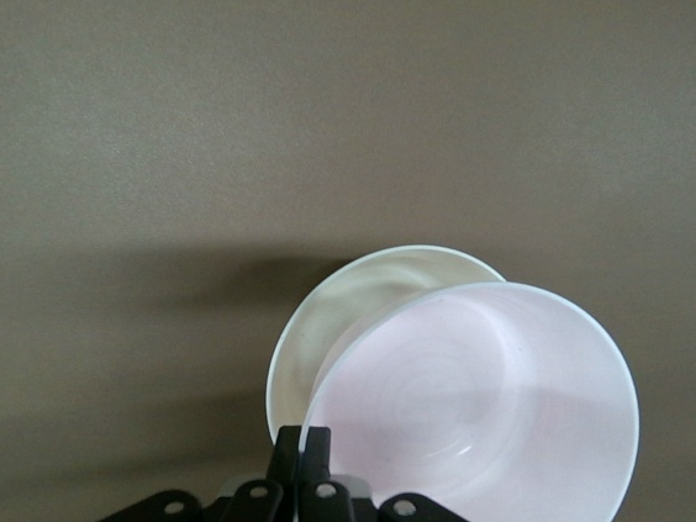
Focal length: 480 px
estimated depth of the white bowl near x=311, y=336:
22.1 centimetres.
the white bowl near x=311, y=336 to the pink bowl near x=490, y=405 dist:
8.3 centimetres.
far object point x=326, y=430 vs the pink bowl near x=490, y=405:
The pink bowl near x=490, y=405.
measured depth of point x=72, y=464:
21.0 centimetres.
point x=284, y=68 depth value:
21.5 centimetres.
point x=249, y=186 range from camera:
21.7 centimetres.
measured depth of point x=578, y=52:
25.2 centimetres.
